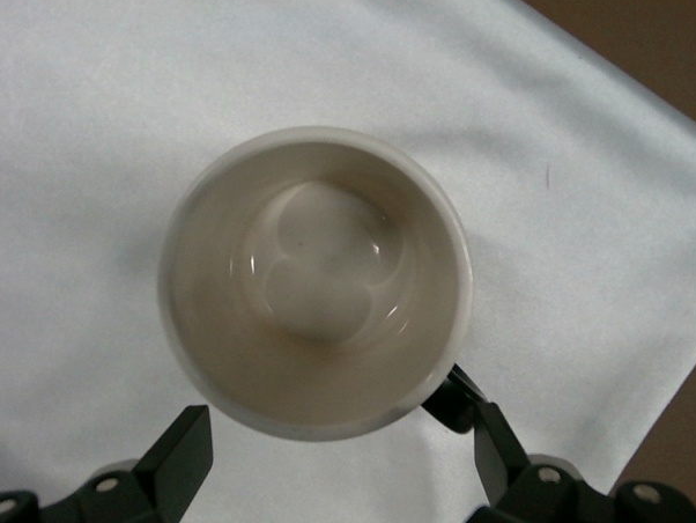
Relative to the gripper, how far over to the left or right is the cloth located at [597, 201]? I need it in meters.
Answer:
About 0.12 meters to the right.
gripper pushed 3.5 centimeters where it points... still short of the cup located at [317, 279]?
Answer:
yes
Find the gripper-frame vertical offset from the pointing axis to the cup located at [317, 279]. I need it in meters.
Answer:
The gripper should go 0.04 meters up.
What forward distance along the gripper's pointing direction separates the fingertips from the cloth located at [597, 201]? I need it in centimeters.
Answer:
Around 6 centimeters forward.
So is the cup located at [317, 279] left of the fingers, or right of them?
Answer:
Easy: left.
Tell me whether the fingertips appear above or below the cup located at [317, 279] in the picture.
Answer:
The fingertips appear below the cup located at [317, 279] in the picture.
